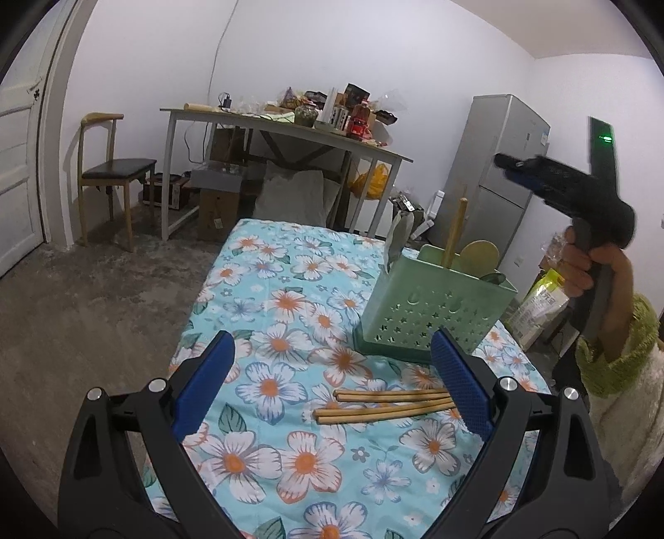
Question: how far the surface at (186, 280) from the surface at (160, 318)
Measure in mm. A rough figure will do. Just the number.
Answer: 260

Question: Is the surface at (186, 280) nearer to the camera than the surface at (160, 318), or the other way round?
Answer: surface at (160, 318)

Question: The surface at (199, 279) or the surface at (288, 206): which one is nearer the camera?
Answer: surface at (199, 279)

